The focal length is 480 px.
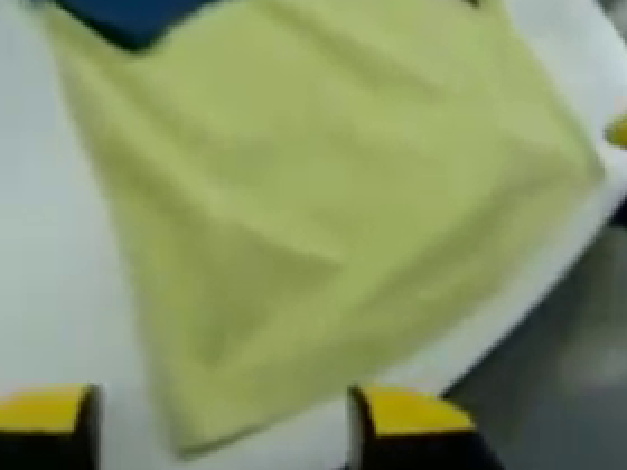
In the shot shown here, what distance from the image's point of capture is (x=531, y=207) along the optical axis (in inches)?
10.32

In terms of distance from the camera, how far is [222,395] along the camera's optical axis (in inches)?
5.43

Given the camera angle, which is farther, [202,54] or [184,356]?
[202,54]

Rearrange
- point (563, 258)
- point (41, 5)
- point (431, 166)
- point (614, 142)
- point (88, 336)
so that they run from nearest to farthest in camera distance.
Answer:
point (88, 336), point (41, 5), point (431, 166), point (563, 258), point (614, 142)

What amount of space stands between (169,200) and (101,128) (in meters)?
0.04

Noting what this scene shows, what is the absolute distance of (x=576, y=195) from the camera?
0.30 metres

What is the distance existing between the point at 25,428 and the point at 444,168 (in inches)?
7.93

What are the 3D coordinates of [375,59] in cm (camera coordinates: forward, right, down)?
(23.2, 3.4, -8.8)

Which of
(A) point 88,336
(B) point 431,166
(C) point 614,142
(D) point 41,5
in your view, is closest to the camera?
(A) point 88,336

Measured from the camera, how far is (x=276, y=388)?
148 millimetres

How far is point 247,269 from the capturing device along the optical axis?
155 millimetres

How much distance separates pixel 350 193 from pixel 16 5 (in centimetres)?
15.7

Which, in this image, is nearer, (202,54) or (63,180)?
(63,180)

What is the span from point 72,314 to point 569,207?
0.30 meters

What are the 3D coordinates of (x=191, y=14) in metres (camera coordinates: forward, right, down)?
(0.186, -0.050, -0.096)

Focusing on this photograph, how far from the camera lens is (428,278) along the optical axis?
0.20 meters

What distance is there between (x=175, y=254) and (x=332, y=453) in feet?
0.28

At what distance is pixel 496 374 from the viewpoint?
203 mm

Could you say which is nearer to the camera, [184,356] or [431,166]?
[184,356]

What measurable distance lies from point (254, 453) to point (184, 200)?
0.09m

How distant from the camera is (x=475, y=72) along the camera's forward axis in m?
0.28

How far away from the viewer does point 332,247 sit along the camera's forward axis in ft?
0.58

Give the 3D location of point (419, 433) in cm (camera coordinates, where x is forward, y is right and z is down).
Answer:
(9.1, 2.3, 4.1)
